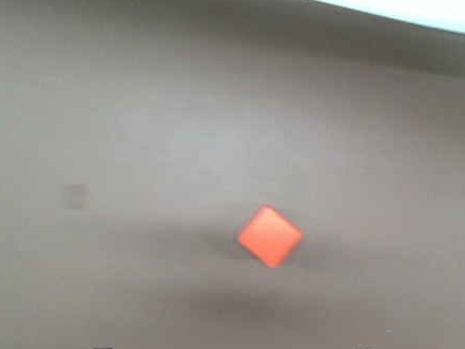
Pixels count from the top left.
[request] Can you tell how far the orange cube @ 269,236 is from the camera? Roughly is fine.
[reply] 44 centimetres.
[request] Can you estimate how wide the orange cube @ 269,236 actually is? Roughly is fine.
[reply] 5 centimetres.
